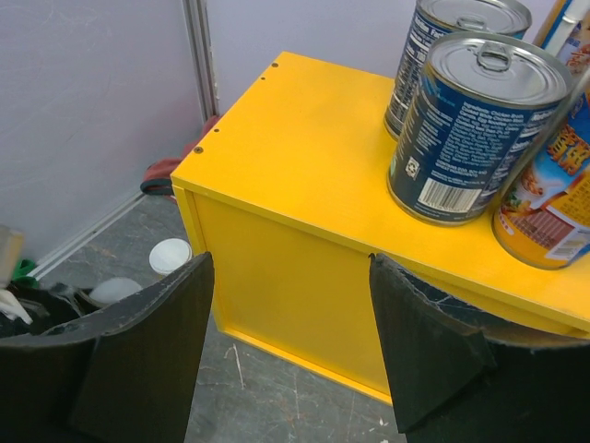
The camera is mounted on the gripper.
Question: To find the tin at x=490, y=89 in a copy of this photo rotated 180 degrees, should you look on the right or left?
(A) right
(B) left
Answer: B

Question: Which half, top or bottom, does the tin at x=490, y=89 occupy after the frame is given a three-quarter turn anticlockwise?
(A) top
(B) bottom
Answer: B

